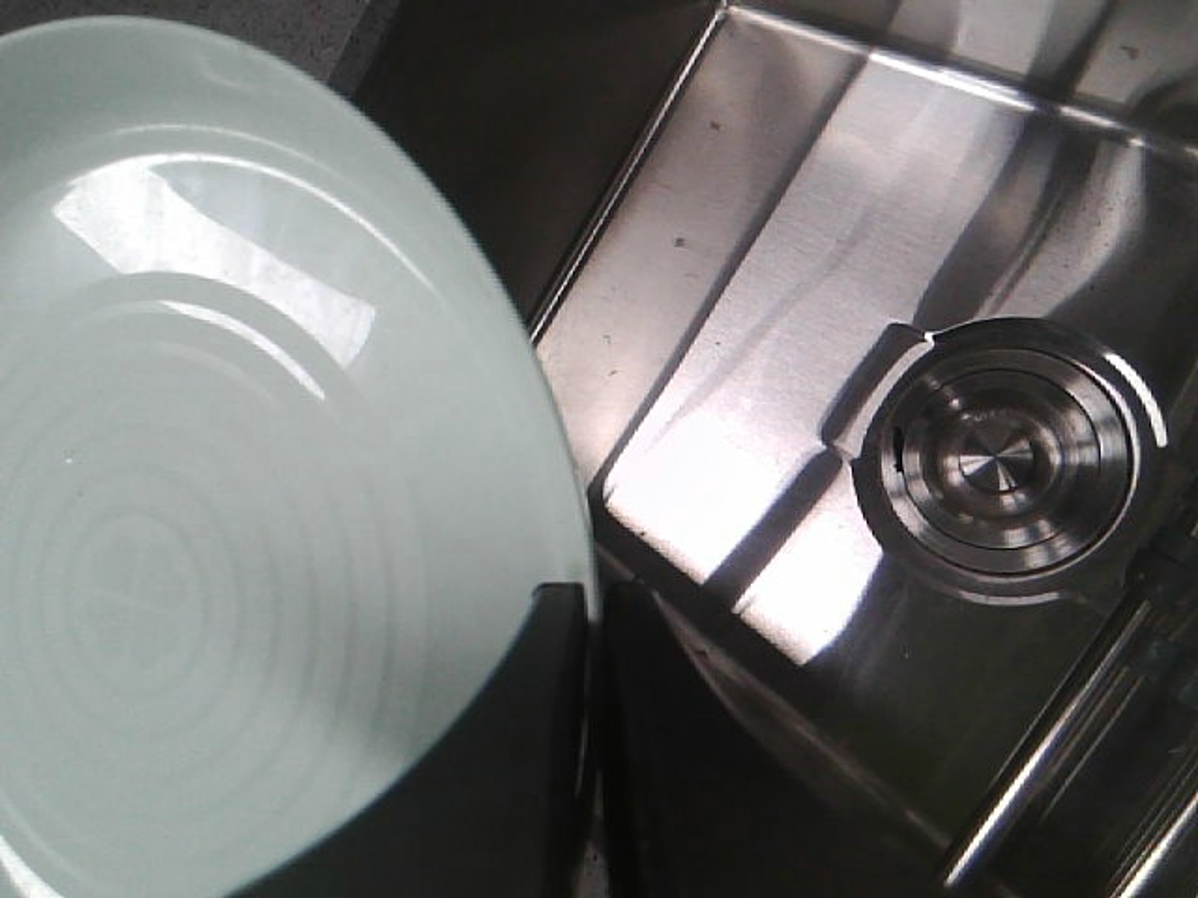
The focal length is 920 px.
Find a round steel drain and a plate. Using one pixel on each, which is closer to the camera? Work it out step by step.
Round steel drain: at (1000, 459), depth ≈ 45.3 cm
Plate: at (289, 491), depth ≈ 15.4 cm
Comparison: 15.4 < 45.3
Answer: plate
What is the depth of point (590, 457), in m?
0.579
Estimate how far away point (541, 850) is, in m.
0.062
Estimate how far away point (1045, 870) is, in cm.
41.0
